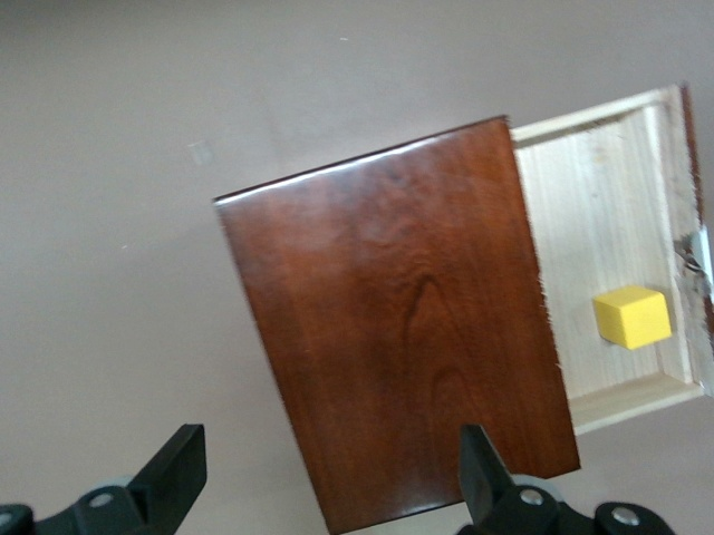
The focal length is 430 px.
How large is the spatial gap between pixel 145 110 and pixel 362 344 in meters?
0.415

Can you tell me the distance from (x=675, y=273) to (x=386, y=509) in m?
0.384

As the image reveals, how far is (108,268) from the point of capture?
0.577 metres

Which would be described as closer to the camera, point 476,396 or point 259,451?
point 476,396

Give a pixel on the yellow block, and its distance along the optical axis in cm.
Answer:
(633, 318), 44.5 cm

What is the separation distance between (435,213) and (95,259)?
0.468 metres

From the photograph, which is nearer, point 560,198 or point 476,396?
point 476,396

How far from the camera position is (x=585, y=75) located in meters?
0.549

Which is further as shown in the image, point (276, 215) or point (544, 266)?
point (544, 266)

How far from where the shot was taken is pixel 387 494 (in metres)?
0.414

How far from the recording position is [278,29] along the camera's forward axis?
53.1 centimetres

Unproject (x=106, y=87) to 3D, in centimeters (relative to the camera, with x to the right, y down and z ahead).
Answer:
(-31.9, -23.2, 53.8)

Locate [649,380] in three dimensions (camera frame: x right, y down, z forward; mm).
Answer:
(335, 126, 497)

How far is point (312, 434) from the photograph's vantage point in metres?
0.401

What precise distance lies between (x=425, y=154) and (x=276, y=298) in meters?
0.177

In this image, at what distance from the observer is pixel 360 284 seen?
37.8 centimetres

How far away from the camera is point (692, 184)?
0.410 meters

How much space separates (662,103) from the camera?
0.410m
